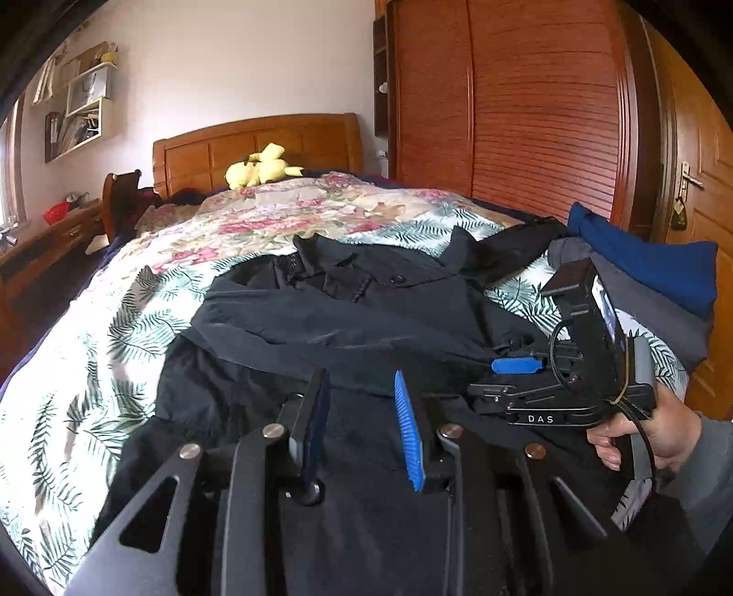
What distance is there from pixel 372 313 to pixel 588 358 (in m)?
0.283

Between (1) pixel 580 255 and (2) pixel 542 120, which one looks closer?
(1) pixel 580 255

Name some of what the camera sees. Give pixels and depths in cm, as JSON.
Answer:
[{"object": "yellow plush toy", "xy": [260, 169], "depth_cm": 145.9}, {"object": "wooden wardrobe", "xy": [527, 115], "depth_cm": 70.4}]

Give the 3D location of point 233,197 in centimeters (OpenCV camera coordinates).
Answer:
(-70.0, -57.3, 132.1)

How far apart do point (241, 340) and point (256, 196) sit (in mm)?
1265

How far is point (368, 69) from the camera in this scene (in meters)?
1.595

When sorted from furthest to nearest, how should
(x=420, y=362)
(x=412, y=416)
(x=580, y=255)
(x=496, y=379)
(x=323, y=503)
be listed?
(x=580, y=255) → (x=420, y=362) → (x=496, y=379) → (x=323, y=503) → (x=412, y=416)

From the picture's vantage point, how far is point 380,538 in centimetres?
13.2

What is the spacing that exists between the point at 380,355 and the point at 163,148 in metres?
1.966

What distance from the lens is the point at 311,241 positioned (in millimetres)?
619

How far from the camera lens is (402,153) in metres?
1.534

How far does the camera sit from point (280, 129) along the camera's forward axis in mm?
1556

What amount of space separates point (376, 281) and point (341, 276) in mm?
60

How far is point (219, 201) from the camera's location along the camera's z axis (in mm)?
1298

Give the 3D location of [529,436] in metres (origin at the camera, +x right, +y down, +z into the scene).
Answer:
(0.140, 0.112, 0.190)

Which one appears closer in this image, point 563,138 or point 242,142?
point 563,138

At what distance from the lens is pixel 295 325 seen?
36.9 centimetres

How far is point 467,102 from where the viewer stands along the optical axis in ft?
3.066
